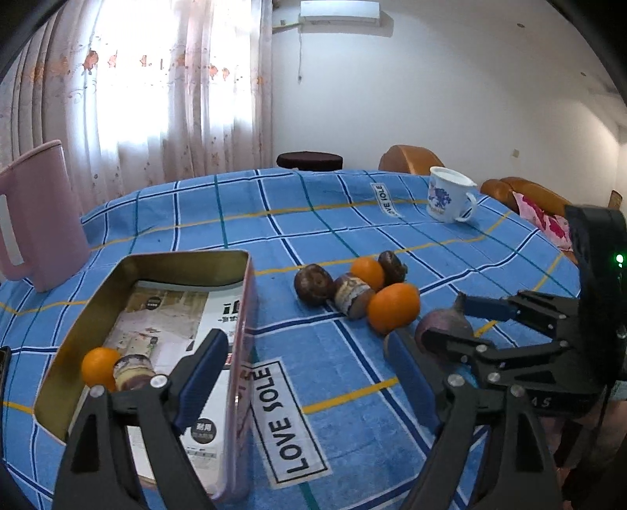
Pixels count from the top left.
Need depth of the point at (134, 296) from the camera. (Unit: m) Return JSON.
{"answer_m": 0.211}
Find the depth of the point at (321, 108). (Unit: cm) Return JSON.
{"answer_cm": 206.5}
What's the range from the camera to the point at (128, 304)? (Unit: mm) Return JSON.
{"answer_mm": 202}
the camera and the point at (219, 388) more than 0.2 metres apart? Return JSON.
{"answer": false}
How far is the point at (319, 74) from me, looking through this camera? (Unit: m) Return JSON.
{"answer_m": 1.852}
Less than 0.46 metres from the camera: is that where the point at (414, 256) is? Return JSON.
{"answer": true}
